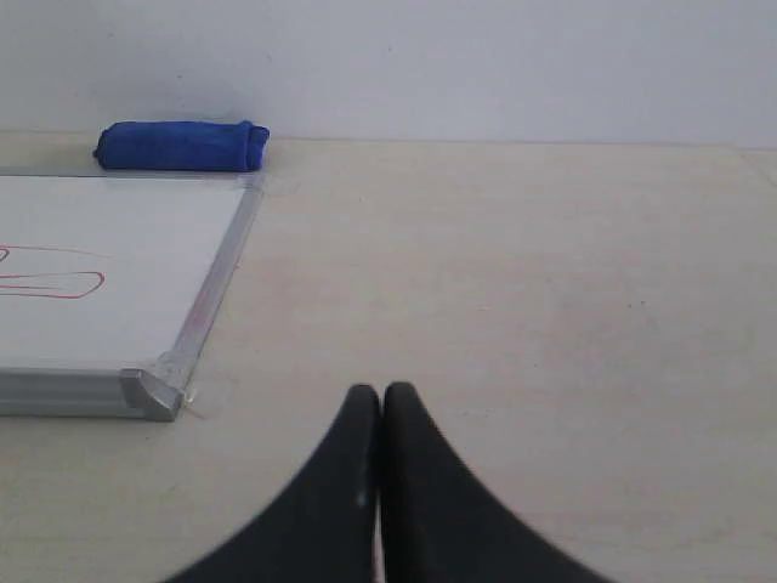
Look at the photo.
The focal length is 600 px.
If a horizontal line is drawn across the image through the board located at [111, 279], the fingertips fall below it.
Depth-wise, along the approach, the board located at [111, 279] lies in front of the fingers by 31 cm.
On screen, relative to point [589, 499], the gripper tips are higher.
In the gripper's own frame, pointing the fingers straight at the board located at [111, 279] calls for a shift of 20 cm to the left and 9 cm down.
